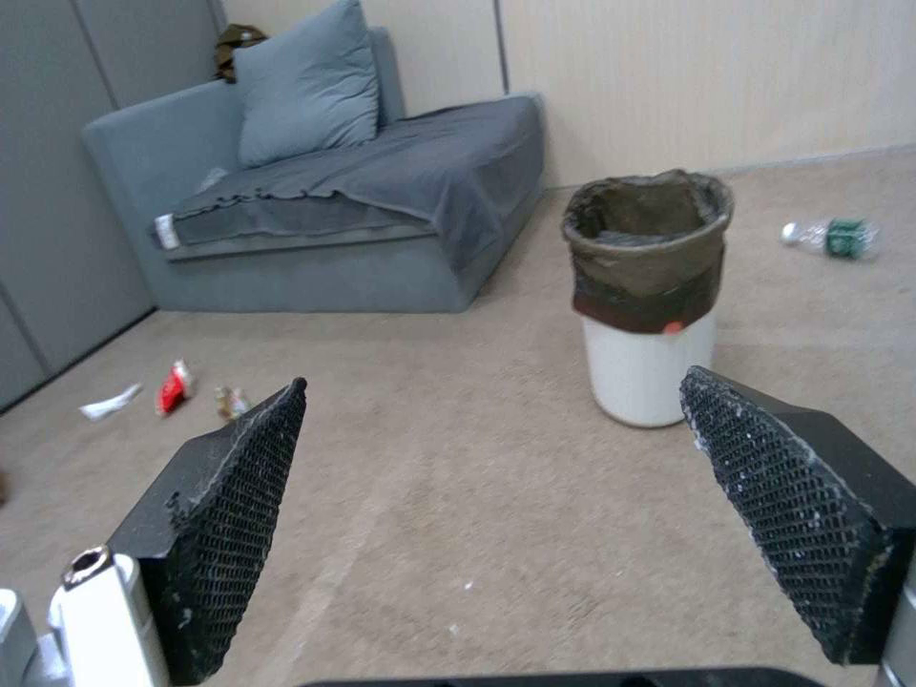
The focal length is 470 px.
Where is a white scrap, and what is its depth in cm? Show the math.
Location: (110, 402)
Edge pixels: (84, 415), (138, 393)
Size in the image = √((138 − 84)² + (415 − 393)²) = 58 px
Physical size ≈ 14.1 cm
Depth = focal length × physical size / size in the image = 470 × 14.1 / 58 = 114.3 cm
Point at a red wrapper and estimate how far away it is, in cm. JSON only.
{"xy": [176, 386], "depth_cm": 109.5}
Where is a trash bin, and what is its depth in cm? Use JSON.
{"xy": [649, 295], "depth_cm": 64.1}
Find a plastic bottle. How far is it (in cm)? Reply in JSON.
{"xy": [829, 237], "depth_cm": 95.3}
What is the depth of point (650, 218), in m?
0.791
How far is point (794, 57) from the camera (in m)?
1.279
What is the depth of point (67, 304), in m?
1.483
